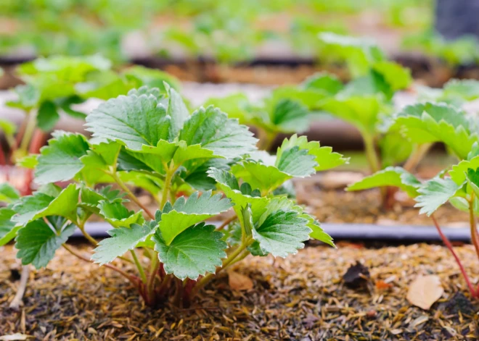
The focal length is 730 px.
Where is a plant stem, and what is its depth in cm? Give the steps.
Pixel: (455, 256)
Opposite edges: (432, 215), (475, 296)
Span in the image = √((475 - 432)² + (296 - 215)²) = 92 px
Actual span ≈ 8.2 cm
Distance = focal length · actual span / span in the image = 730 · 8.2 / 92 = 65.1 cm
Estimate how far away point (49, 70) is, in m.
0.835
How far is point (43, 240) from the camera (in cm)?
61.1
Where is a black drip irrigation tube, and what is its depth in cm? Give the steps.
Pixel: (348, 233)
Opposite edges: (78, 230), (467, 233)
Span in the image = √((467 - 78)² + (233 - 230)²) = 389 px
Actual span ≈ 40.2 cm
Distance = focal length · actual span / span in the image = 730 · 40.2 / 389 = 75.4 cm
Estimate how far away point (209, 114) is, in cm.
58.8
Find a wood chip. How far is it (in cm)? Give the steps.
Pixel: (424, 291)
Opposite edges: (409, 302), (440, 279)
Span in the image = √((440 - 409)² + (302 - 279)²) = 39 px
Actual span ≈ 3.4 cm
Distance = focal length · actual span / span in the image = 730 · 3.4 / 39 = 63.6 cm
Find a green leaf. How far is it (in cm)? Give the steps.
Pixel: (130, 121)
Opposite edges: (86, 119), (170, 122)
Span in the image = √((170 - 86)² + (122 - 119)²) = 84 px
Actual span ≈ 6.6 cm
Distance = focal length · actual span / span in the image = 730 · 6.6 / 84 = 57.4 cm
